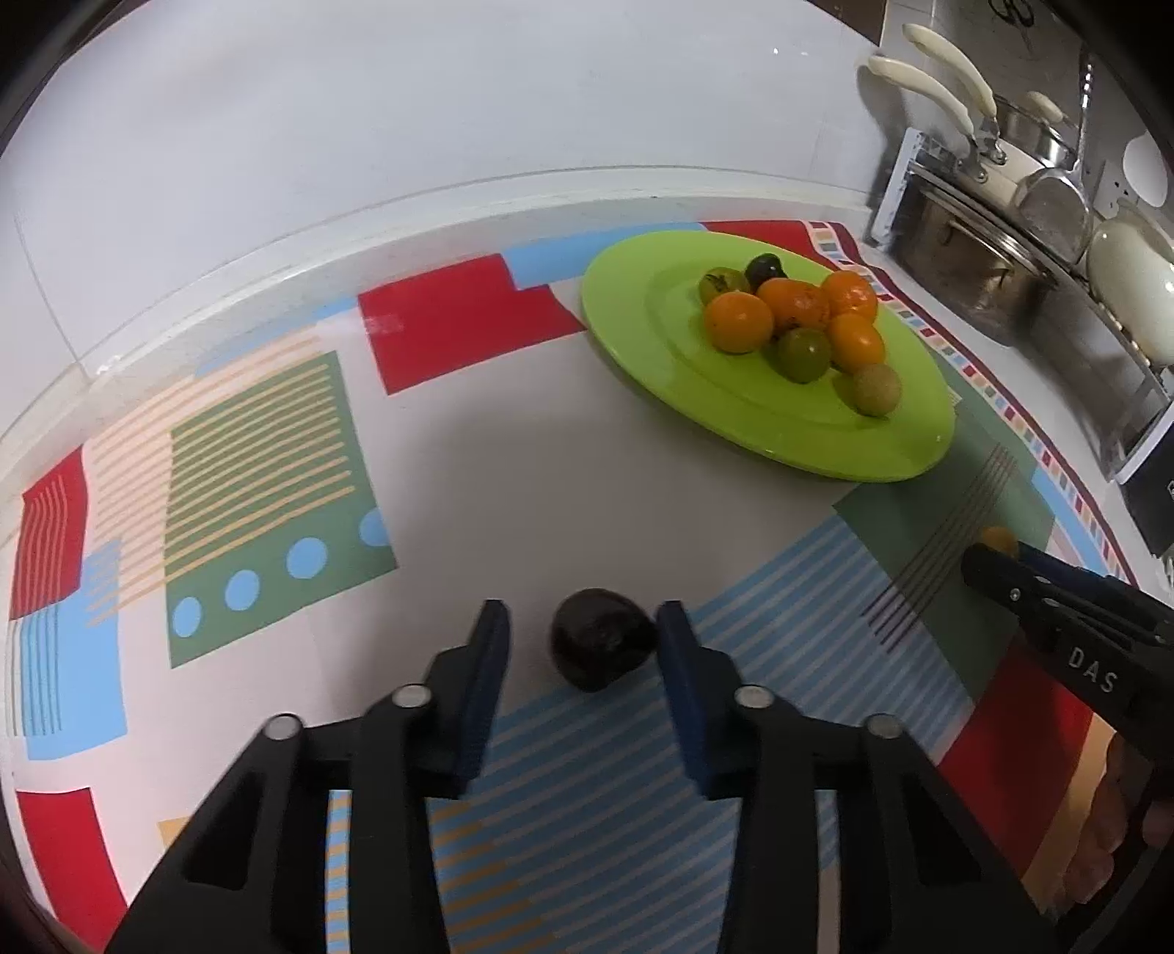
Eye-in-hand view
> The dark fruit at (602, 648) — how wide is it in reality, in centimetres? Digits only.
2.7
> Depth reading at the dark fruit at (602, 648), in centimetres? Digits only.
10.9
